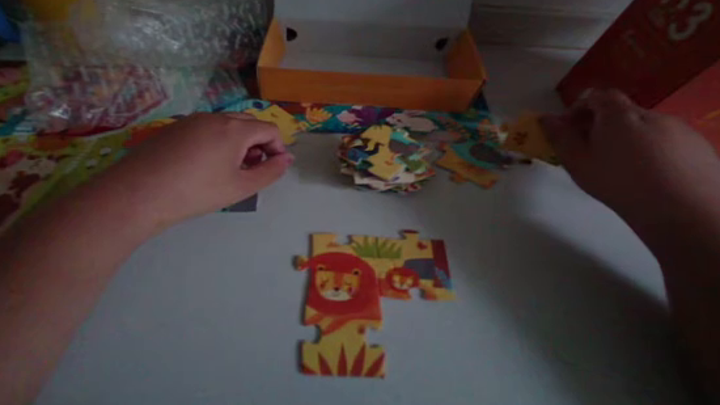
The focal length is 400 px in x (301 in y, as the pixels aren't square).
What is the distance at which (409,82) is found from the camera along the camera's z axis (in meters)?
0.408

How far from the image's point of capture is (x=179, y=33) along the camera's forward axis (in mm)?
316

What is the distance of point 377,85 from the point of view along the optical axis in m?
0.409

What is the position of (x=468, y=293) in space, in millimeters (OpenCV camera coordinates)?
(75, 81, 324)

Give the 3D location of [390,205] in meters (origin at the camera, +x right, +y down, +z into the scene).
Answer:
(0.024, 0.001, 0.357)

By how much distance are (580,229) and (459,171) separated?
0.358 ft

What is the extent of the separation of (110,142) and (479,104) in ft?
1.247

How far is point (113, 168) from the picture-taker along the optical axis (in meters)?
0.237

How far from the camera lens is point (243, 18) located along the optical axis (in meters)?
0.376

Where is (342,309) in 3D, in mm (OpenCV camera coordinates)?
(-15, 94, 307)

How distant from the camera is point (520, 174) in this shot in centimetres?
39.2

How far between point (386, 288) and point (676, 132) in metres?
0.248

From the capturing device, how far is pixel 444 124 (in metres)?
0.418

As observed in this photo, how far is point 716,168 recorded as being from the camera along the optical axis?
29.6cm

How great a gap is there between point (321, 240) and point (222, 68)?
0.278 meters

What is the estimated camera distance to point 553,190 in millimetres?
385

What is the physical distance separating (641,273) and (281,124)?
13.17 inches

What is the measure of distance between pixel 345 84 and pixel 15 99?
344 millimetres
